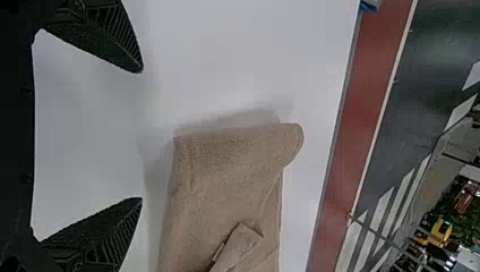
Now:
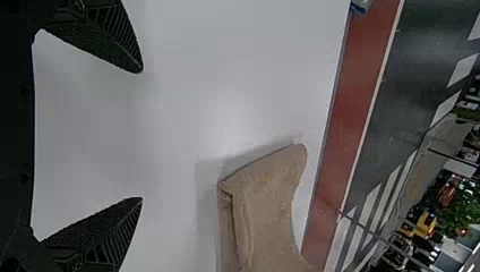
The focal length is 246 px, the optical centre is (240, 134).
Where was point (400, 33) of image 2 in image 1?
[413, 34]
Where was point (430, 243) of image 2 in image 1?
[445, 252]
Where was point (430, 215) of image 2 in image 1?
[445, 223]
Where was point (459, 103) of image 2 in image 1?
[475, 107]
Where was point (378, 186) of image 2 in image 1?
[390, 190]
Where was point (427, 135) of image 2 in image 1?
[441, 139]
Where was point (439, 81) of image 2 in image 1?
[454, 83]
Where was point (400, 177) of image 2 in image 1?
[413, 181]
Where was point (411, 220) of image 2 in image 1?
[425, 227]
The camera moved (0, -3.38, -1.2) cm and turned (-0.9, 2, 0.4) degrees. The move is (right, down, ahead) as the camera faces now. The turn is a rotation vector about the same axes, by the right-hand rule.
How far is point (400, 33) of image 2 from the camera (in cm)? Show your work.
In image 1: (413, 34)
Lens distortion: small
Without the rotation = (413, 34) rotated by (0.9, -2, -0.4) degrees = (401, 31)
Disparity in y = 31 - 33 = -2 px, too small to triangulate
Depth ≈ 252.3 cm
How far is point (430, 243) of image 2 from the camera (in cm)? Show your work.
In image 1: (445, 252)
Lens distortion: small
Without the rotation = (445, 252) rotated by (0.9, -2, -0.4) degrees = (430, 243)
Disparity in x = 430 - 430 = 0 px, too small to triangulate
Depth ≈ 770.4 cm
